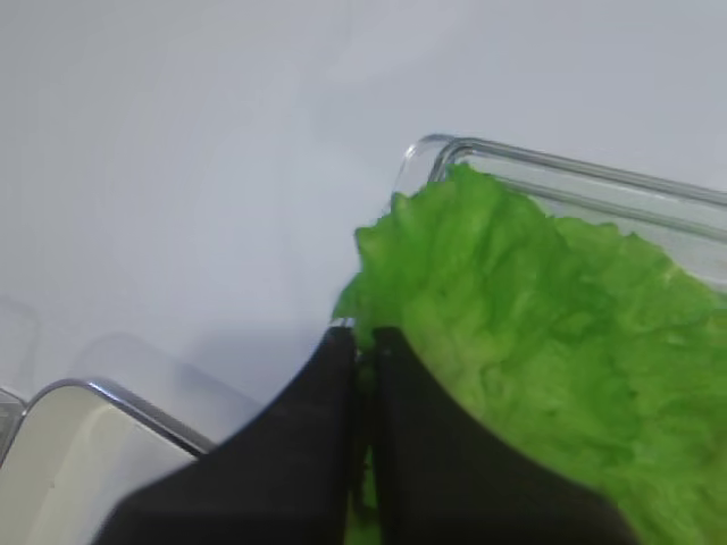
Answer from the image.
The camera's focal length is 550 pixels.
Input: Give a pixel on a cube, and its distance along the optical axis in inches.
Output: I don't see a cube.
Input: What depth does the camera see the lettuce leaf at (545, 351) at?
Output: The depth is 6.4 inches.
